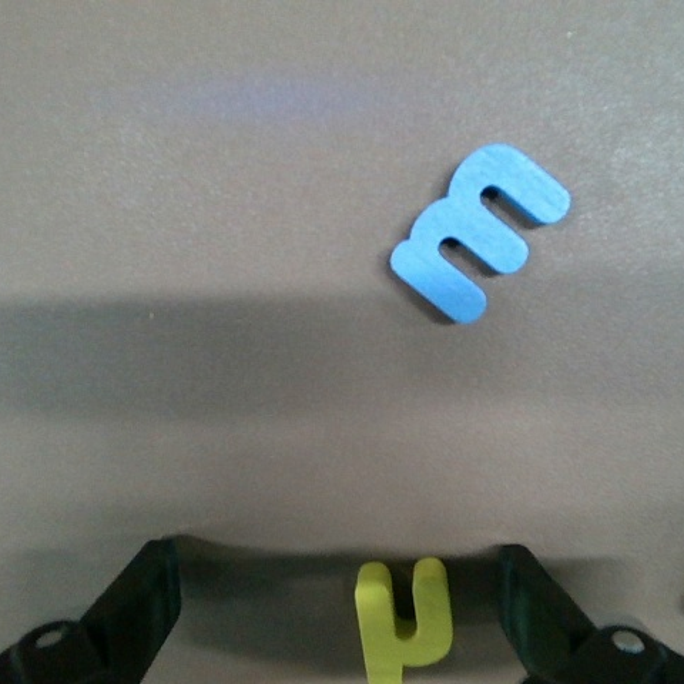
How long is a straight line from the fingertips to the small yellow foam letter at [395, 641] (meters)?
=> 0.035
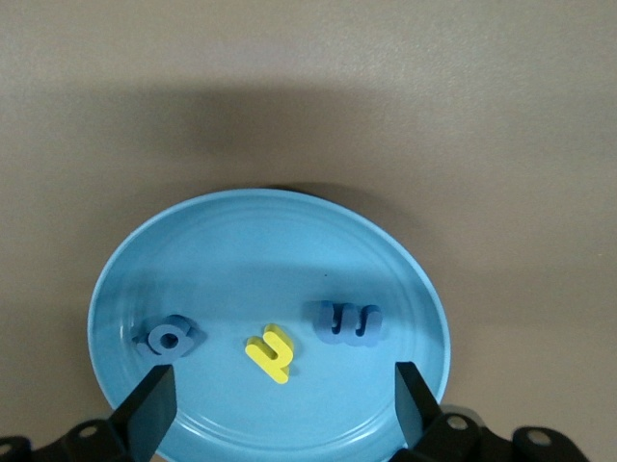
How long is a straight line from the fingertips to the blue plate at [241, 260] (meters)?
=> 0.067
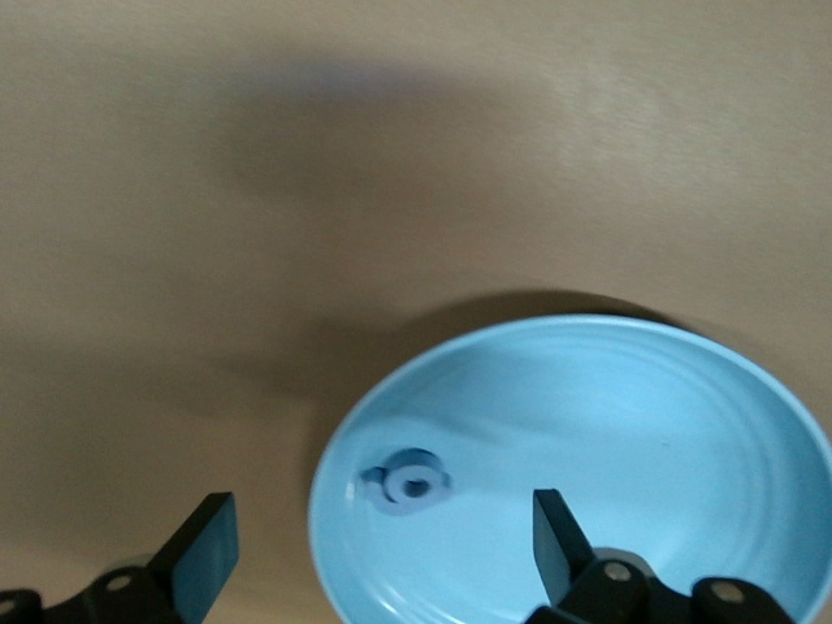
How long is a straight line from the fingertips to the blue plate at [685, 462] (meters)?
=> 0.121
